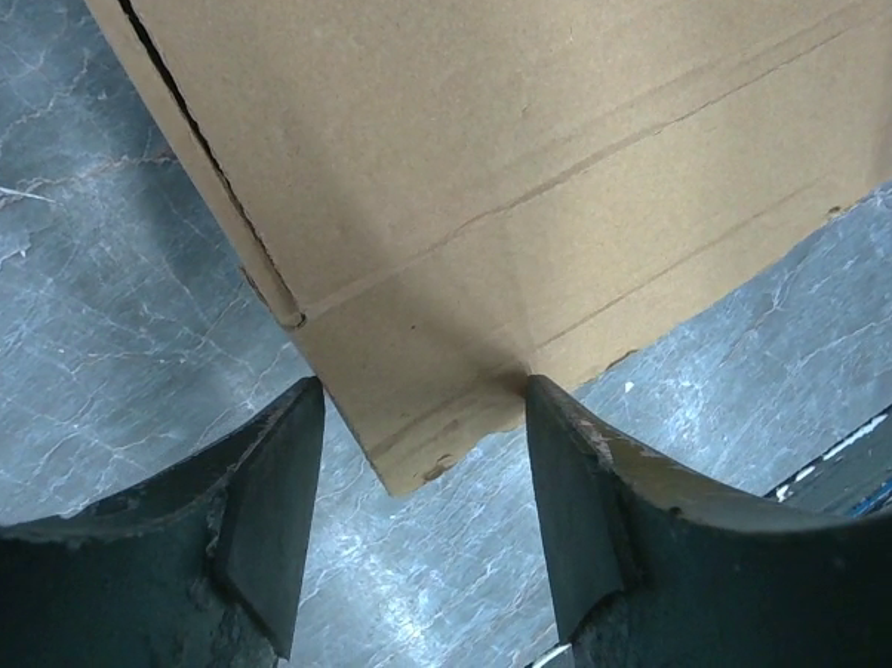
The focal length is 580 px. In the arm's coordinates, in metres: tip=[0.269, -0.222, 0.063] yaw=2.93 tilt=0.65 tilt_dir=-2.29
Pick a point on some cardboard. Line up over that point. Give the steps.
Cardboard: at (479, 172)
Where the gripper would land: (417, 386)
Offset right in the picture ~ 0.009 m
Offset up in the picture ~ 0.055 m
Picture right, in the arm's axes = (cos(yaw), sin(yaw)) = (cos(2.93), sin(2.93)) = (-0.978, 0.210)
Picture up, in the arm's axes = (-sin(yaw), cos(yaw)) = (-0.210, -0.978)
Move = offset right * picture right + offset up * picture up = 0.009 * (-0.978, 0.210) + 0.055 * (-0.210, -0.978) = (-0.020, -0.052) m
New position = tip + move = (0.269, -0.222) + (-0.020, -0.052) = (0.249, -0.274) m
Distance to move = sqrt((-0.020)**2 + (-0.052)**2) = 0.056 m
Lined up before the move (within 0.02 m)? 0.056 >= 0.02, so no
